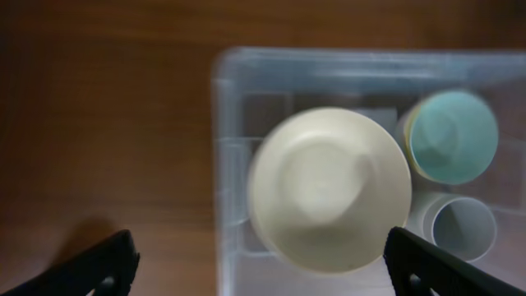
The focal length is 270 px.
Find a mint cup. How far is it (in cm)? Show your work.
Location: (454, 130)
Edge pixels: (453, 91), (453, 184)
Span in pixels = 184 − 91 = 93 px
Physical span ≈ 12.6 cm
Distance from the camera = focal length × physical span / span in pixels = 270 × 12.6 / 93 = 36.6 cm
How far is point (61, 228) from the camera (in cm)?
38.6
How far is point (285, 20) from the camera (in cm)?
40.6
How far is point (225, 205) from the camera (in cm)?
26.5
